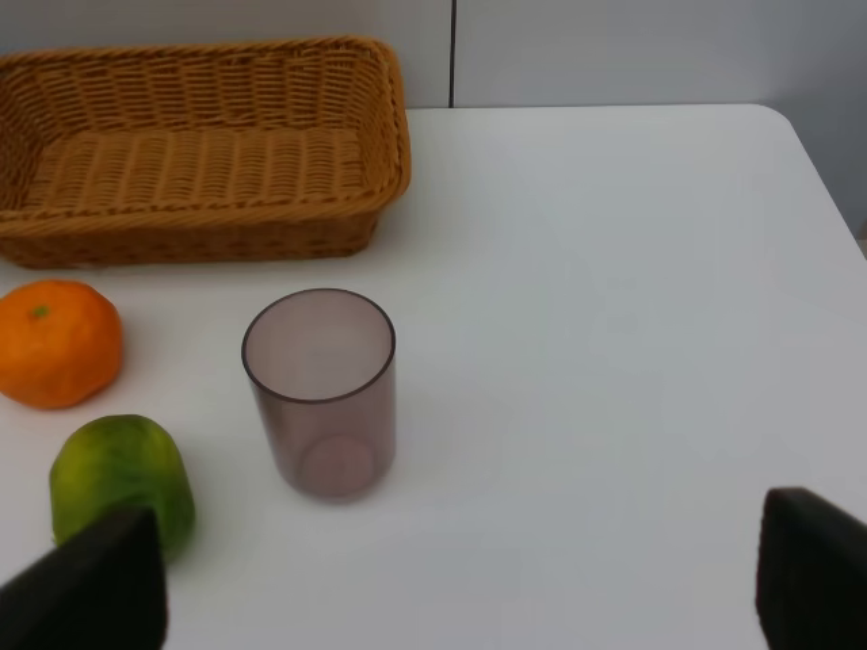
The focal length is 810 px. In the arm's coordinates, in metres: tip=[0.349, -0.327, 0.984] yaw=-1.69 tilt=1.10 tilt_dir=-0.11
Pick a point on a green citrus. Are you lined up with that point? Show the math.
Green citrus: pixel (122, 482)
Spot straight below the gripper: below the image
Error right in the image ≈ -0.146 m
Error up in the image ≈ 0.133 m
Image right, in the arm's axes = (cos(yaw), sin(yaw)) = (cos(-1.69), sin(-1.69)) = (-0.119, -0.993)
Image up, in the arm's axes = (-sin(yaw), cos(yaw)) = (0.993, -0.119)
Move = error right · image right + error up · image up = -0.146 · (-0.119, -0.993) + 0.133 · (0.993, -0.119) = (0.149, 0.129) m
Target = tip + move = (0.349, -0.327) + (0.149, 0.129) = (0.498, -0.198) m
Length of the move = √(0.149² + 0.129²) = 0.197 m
Lined up (within 0.02 m)? 0.197 ≥ 0.02, so no
